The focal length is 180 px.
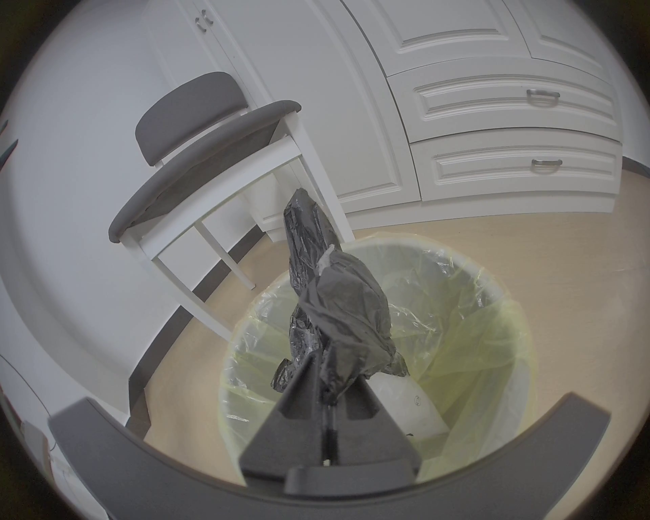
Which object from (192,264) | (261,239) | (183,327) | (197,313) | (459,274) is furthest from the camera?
(261,239)

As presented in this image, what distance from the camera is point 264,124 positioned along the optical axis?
20.8 cm

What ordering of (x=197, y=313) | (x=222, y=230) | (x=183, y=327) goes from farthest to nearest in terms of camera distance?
(x=222, y=230) > (x=183, y=327) > (x=197, y=313)

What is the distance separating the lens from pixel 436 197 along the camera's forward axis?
46.2 cm

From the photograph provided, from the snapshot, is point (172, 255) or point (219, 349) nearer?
point (219, 349)

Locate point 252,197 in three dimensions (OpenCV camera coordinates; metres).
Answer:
(-0.345, -0.302, 0.779)

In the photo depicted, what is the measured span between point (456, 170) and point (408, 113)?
202 millimetres

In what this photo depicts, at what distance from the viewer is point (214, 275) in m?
0.898

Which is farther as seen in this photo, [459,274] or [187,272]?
[187,272]

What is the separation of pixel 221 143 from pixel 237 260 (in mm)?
932

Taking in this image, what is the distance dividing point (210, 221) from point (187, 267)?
0.947 feet

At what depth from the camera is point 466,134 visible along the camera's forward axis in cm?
30.5

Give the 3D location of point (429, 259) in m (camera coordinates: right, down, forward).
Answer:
(0.090, -0.001, 0.136)

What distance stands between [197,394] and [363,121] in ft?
3.081

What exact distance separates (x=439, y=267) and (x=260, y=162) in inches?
10.90

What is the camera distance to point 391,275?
0.560 ft

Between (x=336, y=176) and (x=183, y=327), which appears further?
(x=183, y=327)

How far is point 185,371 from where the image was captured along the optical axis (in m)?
0.482

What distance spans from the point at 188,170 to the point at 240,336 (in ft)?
0.756

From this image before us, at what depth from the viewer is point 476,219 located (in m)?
0.436

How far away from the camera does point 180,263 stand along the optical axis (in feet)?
2.478

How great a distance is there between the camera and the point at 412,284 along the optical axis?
0.512 feet

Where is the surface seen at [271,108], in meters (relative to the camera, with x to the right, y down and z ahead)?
(-0.079, -0.222, 0.201)
